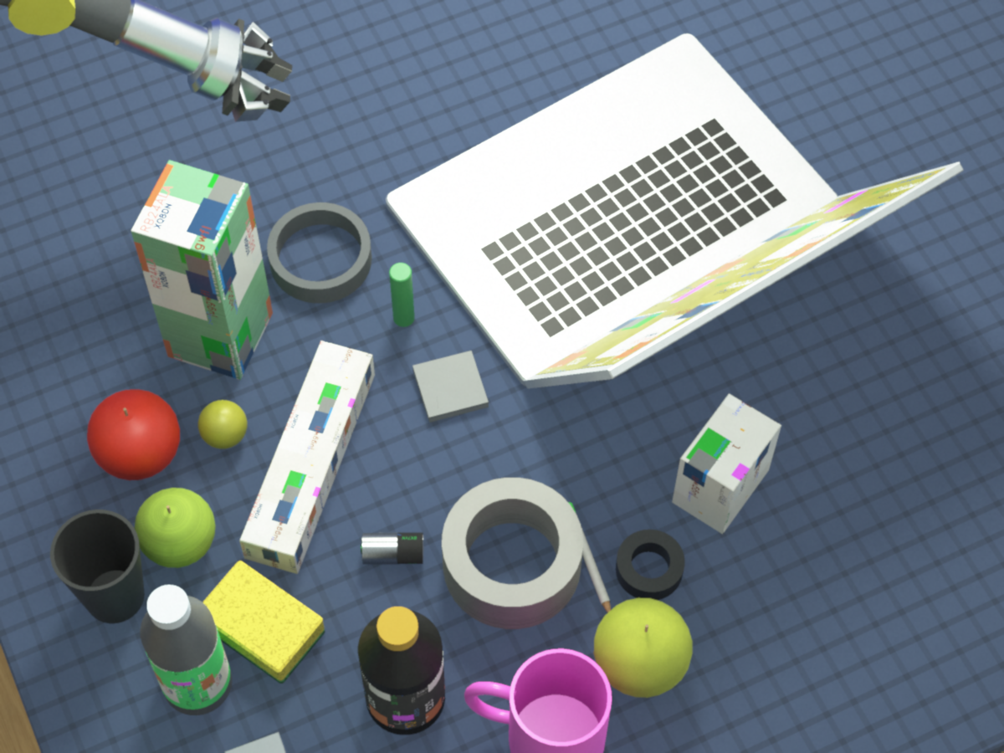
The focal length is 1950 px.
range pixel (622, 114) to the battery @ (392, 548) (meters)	0.49
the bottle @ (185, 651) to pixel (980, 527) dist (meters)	0.67
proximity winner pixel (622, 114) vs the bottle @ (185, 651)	bottle @ (185, 651)
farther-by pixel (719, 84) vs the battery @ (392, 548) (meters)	0.25
